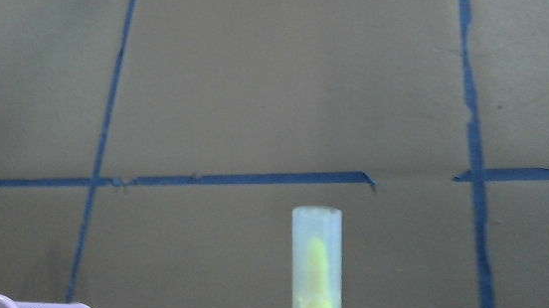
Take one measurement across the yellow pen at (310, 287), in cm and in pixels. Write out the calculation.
Actual span ~ 1.4 cm
Edge pixels: (292, 287), (340, 287)
Span in pixels = 340 - 292 = 48 px
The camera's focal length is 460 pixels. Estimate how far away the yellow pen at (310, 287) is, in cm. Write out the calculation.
Depth = focal length * actual span / span in pixels = 460 * 1.4 / 48 = 13.4 cm
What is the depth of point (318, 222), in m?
0.13
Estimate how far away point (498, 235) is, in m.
0.35
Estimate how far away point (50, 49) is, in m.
0.64
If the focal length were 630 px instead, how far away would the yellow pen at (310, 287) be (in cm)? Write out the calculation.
Depth = focal length * actual span / span in pixels = 630 * 1.4 / 48 = 18.4 cm
